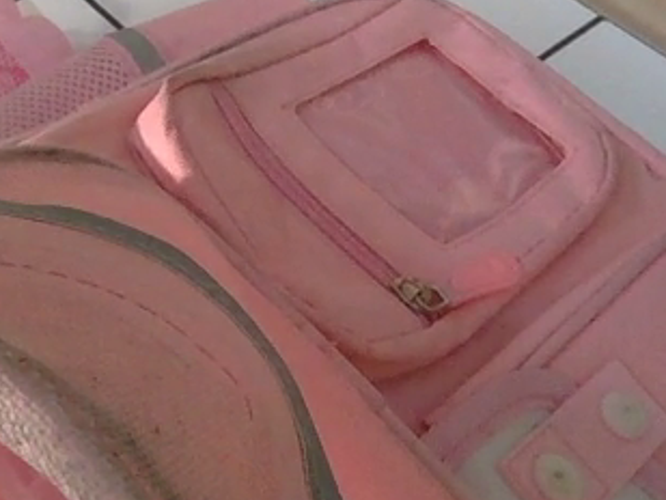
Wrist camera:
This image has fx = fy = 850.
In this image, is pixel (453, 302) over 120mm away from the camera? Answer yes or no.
yes
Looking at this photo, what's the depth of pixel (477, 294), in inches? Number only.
11
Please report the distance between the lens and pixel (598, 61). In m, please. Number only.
0.45
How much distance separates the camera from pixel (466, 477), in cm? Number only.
24
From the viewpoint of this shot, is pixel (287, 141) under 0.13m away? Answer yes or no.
no
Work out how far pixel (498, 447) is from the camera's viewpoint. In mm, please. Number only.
251
